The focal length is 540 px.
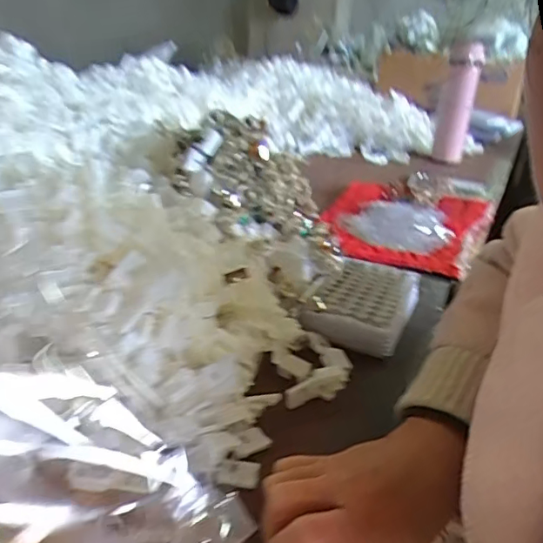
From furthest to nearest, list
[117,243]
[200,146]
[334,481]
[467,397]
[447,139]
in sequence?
1. [447,139]
2. [200,146]
3. [117,243]
4. [467,397]
5. [334,481]

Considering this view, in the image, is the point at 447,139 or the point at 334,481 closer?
the point at 334,481

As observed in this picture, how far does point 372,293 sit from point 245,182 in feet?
0.617

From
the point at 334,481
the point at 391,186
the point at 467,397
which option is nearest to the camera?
the point at 334,481

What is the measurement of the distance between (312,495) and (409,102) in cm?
123.2

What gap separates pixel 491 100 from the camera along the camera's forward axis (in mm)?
1356

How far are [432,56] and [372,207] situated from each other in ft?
2.662

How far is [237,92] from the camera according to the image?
1.140 metres

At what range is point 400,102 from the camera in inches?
52.70

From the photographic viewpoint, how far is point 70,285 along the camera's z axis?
0.391 meters

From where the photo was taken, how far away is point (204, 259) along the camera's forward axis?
466 millimetres

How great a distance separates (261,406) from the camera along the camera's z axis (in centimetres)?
40.8

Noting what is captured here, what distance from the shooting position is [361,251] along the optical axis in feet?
2.279

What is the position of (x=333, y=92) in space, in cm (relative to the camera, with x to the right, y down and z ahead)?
(15.1, -43.5, 130.3)

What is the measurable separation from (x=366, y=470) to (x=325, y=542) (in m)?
0.051

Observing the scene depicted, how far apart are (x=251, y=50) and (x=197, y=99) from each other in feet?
5.053

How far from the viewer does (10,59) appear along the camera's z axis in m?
0.722

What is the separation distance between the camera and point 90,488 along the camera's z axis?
0.345 metres

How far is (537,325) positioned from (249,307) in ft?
0.794

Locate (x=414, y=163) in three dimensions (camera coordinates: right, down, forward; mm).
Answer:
(289, -219, 1082)

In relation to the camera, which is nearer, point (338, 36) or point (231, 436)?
point (231, 436)

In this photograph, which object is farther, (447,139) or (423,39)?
(423,39)

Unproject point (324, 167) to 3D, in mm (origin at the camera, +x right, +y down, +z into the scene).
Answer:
(106, -210, 1082)
